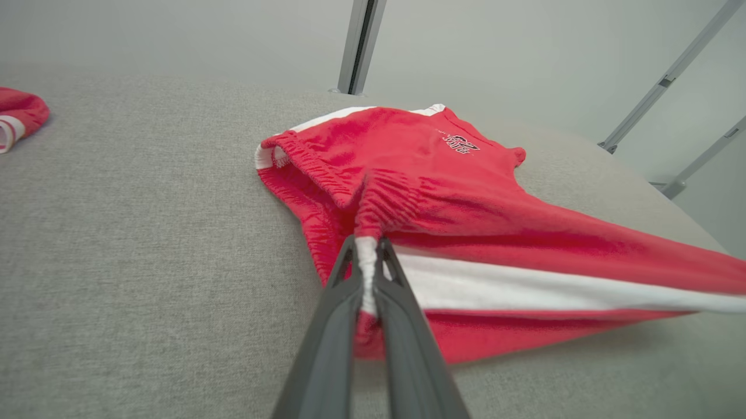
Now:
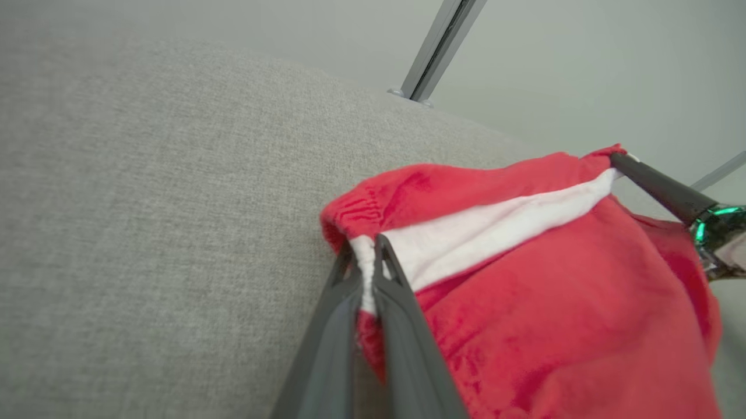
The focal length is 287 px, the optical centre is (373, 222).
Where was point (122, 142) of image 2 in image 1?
[130, 127]
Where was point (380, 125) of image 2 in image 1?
[285, 103]
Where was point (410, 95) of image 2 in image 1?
[348, 91]
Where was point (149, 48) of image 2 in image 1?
[133, 83]
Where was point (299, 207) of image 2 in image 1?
[224, 144]
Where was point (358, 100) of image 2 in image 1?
[272, 92]
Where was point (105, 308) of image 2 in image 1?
[136, 181]
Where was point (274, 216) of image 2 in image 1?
[211, 148]
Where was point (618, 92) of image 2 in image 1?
[523, 51]
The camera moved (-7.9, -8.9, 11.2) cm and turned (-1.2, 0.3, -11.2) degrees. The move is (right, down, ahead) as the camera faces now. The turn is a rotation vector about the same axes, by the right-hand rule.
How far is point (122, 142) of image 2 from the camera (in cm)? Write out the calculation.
In image 1: (130, 127)
Lens distortion: too large to triangulate
Estimated depth ≈ 11.5 cm
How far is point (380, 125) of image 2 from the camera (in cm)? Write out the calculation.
In image 1: (285, 103)
Lens distortion: small
Without the rotation = (285, 103) rotated by (1.2, -0.3, 11.2) degrees = (308, 81)
Parallax in x = 308 − 380 = -72 px
Pixels from centre = 308 − 373 = -65 px
Depth = (focal length × move right − pixels from centre × move ahead) / parallax = (287 × (-7.9) − (-65) × 11.2) / (-72) = (-2267.3 − (-728)) / (-72) = -1539.3 / (-72) = 21.4 cm
